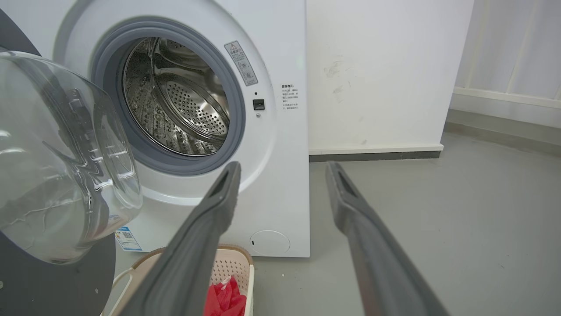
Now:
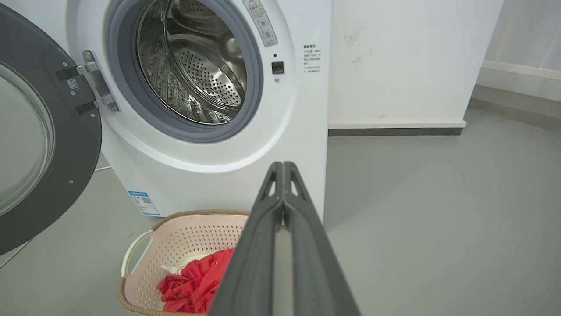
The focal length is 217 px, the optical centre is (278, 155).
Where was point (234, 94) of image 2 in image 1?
[220, 123]
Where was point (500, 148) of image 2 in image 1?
[477, 169]
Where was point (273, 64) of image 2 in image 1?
[254, 101]
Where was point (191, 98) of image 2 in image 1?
[177, 128]
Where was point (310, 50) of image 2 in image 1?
[287, 89]
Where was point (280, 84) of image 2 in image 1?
[261, 119]
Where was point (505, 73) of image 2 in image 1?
[476, 98]
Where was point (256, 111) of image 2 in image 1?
[239, 144]
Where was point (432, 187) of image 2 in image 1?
[415, 210]
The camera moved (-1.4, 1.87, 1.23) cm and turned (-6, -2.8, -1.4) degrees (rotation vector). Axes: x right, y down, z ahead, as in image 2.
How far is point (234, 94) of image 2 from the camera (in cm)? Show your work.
In image 1: (220, 123)
Lens distortion: small
Corrected for the turn = (220, 123) rotated by (6, 2.8, 1.4) degrees = (231, 99)
Shift in y = 99 - 94 = 5 px, too small to triangulate
Depth by eye ≈ 85.1 cm
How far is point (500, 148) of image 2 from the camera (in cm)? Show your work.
In image 1: (477, 169)
Lens distortion: too large to triangulate
Depth by eye ≈ 90.4 cm
